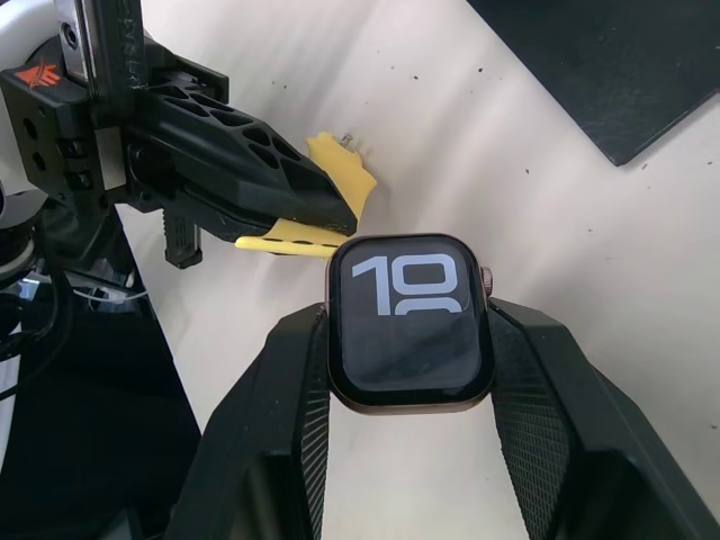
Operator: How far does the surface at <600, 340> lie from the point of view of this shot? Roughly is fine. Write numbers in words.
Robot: eleven centimetres
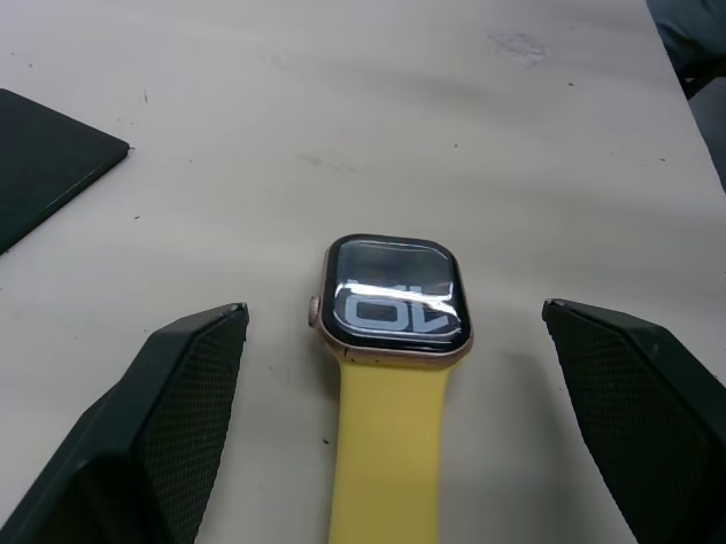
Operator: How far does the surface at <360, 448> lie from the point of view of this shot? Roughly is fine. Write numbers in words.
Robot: nine centimetres
